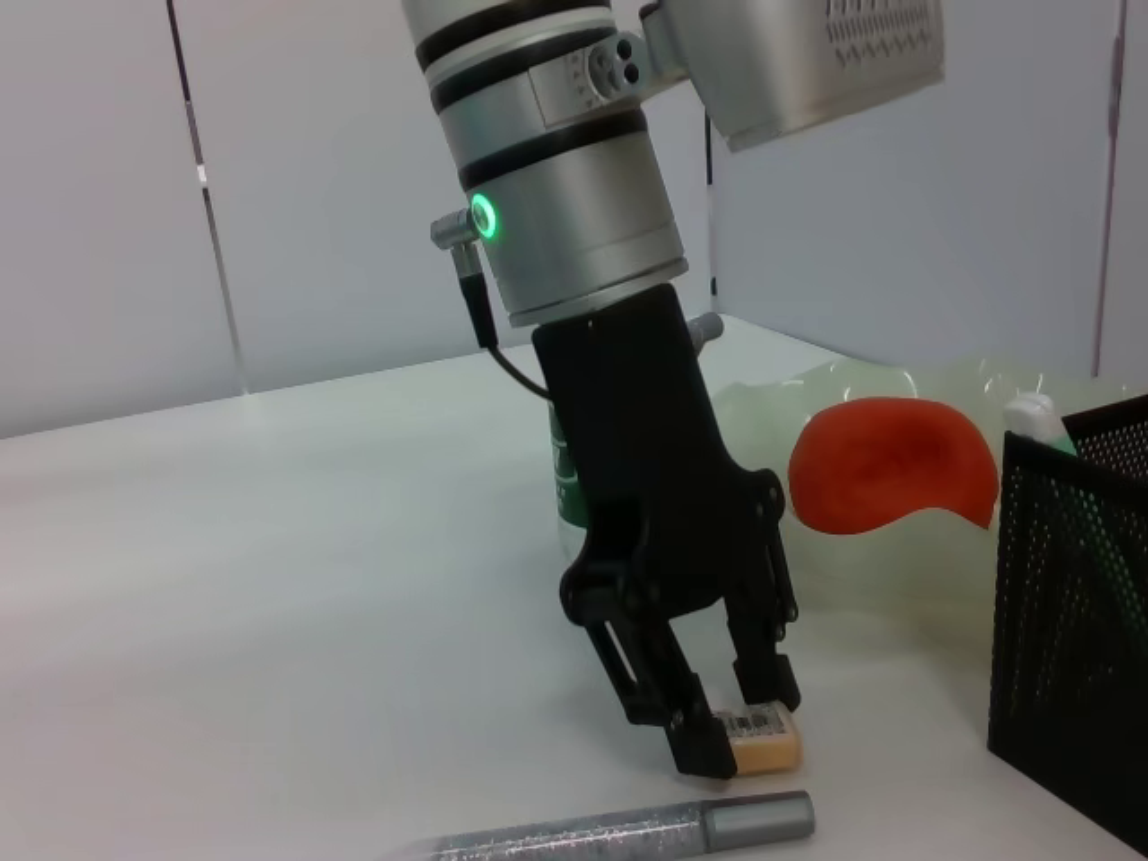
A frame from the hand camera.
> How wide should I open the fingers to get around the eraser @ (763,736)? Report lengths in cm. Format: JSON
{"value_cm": 2.3}
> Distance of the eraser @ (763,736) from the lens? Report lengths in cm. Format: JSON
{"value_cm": 35.5}
